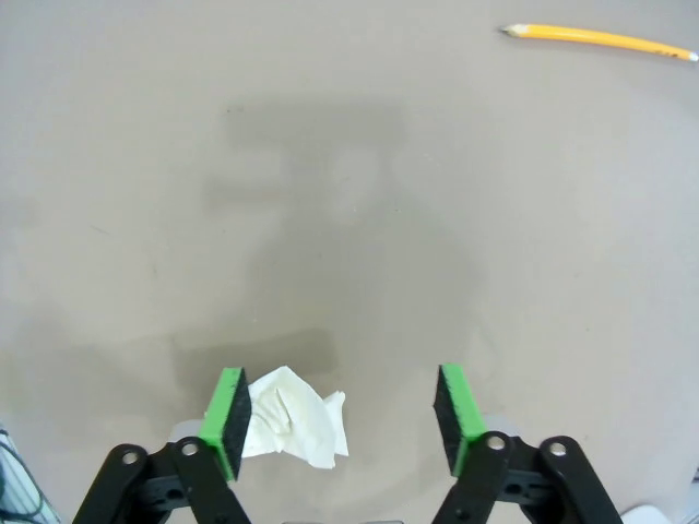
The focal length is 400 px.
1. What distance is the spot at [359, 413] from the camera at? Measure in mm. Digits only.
197
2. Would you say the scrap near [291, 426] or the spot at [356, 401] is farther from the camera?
spot at [356, 401]
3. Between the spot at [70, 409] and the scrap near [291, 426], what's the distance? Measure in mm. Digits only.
137
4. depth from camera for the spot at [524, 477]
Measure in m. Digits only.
0.082
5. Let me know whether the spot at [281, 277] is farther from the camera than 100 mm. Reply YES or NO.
YES
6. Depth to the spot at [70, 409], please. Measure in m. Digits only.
0.178
